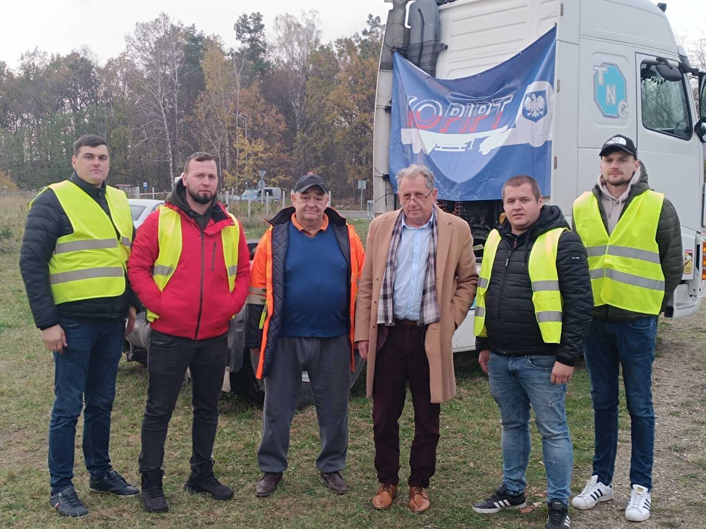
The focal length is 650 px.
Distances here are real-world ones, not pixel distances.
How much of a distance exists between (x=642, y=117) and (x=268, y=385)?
470 cm

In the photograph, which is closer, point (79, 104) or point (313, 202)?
point (313, 202)

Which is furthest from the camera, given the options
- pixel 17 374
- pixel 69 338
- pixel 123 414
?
pixel 17 374

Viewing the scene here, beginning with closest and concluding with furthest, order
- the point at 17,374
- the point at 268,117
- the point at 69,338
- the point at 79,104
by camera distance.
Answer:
the point at 69,338, the point at 17,374, the point at 268,117, the point at 79,104

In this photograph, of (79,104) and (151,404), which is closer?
(151,404)

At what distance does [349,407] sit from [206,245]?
2318 millimetres

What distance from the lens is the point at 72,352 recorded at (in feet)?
11.4

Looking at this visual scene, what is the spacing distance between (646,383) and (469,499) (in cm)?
118

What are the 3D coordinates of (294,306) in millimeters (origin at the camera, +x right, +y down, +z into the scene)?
(-333, 238, 3699)

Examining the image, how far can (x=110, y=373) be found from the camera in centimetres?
368

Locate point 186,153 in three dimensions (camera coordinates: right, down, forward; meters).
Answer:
(-11.66, -7.82, 45.91)

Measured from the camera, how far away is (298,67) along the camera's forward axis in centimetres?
4494

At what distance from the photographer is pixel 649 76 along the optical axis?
648 centimetres

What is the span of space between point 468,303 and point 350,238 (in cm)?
79

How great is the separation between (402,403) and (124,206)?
1948mm

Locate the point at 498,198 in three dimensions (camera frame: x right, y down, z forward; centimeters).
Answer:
(142, -64, 636)

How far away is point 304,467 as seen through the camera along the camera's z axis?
421cm

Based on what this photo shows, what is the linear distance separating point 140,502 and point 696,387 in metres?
5.01

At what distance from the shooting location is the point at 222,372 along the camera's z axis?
3.76m

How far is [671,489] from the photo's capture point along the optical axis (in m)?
3.89

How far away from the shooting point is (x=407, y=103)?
7.14 meters

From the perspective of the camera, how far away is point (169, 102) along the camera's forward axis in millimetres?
44781
